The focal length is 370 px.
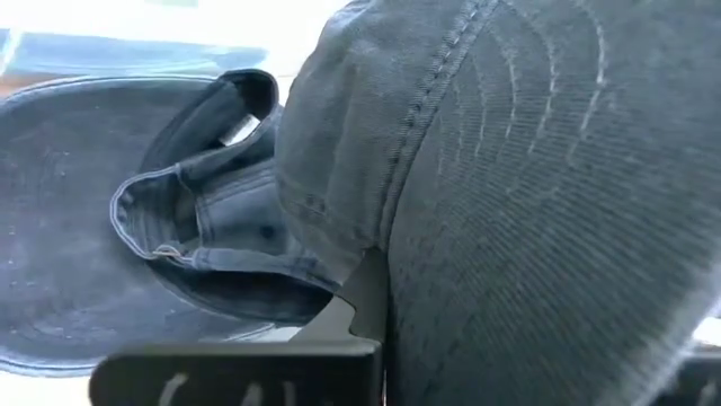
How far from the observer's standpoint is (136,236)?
215 millimetres

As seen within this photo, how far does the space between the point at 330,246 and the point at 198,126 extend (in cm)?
15.8

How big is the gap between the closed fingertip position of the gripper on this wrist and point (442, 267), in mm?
35

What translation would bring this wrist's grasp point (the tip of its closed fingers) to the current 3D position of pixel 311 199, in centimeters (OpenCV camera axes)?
(-2.8, -2.1, 1.8)

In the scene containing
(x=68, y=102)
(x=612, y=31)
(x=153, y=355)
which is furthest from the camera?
(x=68, y=102)

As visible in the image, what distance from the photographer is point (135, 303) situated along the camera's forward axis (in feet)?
0.692

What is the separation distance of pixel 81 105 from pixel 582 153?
25.4 cm

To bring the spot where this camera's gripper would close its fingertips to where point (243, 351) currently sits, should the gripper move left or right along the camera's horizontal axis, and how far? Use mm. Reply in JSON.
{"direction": "left", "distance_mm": 21}

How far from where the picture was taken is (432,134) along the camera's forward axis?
9.0 cm

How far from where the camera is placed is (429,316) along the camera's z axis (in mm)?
71

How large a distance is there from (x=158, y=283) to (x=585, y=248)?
23.1 centimetres

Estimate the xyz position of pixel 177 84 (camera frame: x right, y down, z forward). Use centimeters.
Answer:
(-11.8, -7.7, 23.0)

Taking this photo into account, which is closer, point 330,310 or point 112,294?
point 330,310

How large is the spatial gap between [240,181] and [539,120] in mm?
194

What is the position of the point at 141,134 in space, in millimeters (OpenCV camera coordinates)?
(-139, -45, 227)

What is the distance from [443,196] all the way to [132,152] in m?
0.219

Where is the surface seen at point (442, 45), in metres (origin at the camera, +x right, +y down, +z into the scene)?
(0.020, -0.040, 0.091)

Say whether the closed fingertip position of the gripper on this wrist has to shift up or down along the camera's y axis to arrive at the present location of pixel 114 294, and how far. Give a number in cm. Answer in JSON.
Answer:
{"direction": "down", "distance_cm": 3.3}

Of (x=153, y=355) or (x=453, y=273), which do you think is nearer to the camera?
(x=153, y=355)

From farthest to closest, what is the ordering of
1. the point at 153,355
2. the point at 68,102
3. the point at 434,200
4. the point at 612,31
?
the point at 68,102 → the point at 434,200 → the point at 612,31 → the point at 153,355

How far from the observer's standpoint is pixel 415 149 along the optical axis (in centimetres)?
9.4

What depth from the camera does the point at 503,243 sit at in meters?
0.063

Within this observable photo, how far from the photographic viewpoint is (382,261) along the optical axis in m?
0.097

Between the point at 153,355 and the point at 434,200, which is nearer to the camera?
the point at 153,355

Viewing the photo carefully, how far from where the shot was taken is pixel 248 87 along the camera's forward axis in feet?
0.781

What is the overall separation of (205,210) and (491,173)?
0.195m

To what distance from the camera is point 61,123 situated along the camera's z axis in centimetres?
20.4
